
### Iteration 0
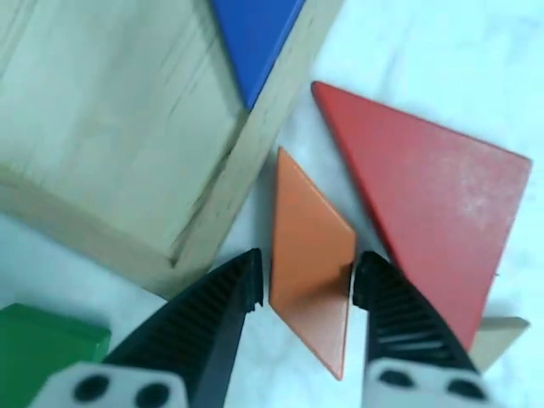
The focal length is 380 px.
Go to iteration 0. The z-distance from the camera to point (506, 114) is 12.3 centimetres.

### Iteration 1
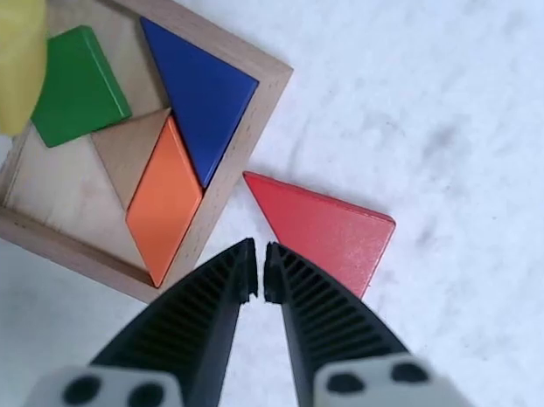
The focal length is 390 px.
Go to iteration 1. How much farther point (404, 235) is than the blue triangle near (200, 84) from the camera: 2.8 centimetres.
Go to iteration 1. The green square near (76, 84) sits 15.3 centimetres from the camera.

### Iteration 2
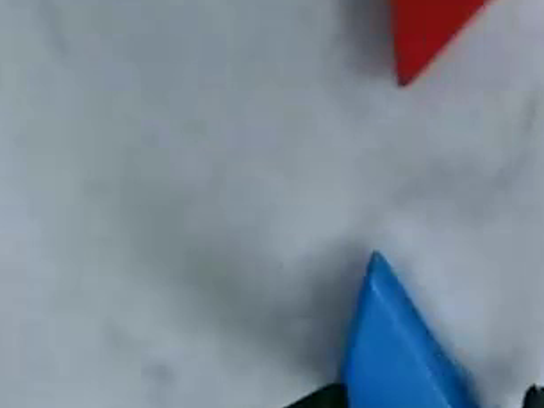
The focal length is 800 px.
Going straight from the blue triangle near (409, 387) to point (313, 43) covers 5.6 centimetres.

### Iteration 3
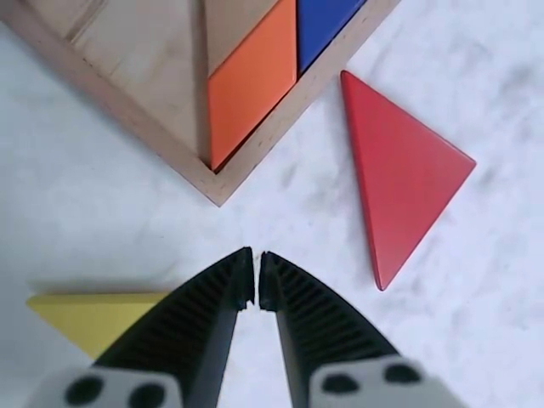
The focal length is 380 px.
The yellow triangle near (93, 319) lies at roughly 17.0 centimetres from the camera.
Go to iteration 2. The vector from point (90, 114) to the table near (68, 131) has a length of 0.4 centimetres.
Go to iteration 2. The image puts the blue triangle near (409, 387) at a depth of 12.9 centimetres.

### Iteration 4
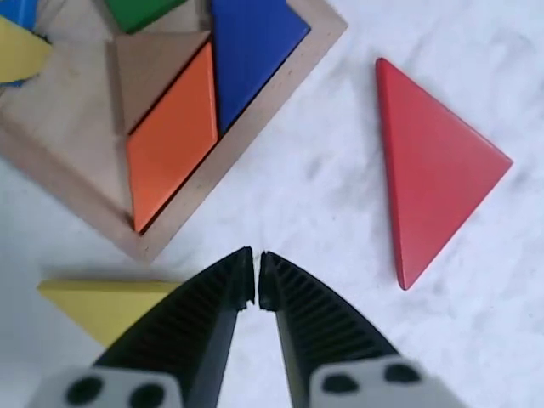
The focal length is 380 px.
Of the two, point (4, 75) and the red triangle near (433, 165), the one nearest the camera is point (4, 75).
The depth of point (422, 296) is 17.8 centimetres.
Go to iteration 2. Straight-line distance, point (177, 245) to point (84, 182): 1.7 centimetres.
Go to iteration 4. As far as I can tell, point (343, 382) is 7.4 centimetres from the camera.
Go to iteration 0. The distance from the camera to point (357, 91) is 12.1 centimetres.
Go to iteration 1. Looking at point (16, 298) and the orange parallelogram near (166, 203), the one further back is point (16, 298).
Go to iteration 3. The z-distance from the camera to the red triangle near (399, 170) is 16.4 centimetres.
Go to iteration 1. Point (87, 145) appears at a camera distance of 16.7 centimetres.
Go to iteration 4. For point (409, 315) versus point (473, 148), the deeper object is point (409, 315).
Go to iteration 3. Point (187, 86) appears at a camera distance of 15.7 centimetres.
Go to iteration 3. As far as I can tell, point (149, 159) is 16.4 centimetres from the camera.
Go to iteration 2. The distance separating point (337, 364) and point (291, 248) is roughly 2.3 centimetres.
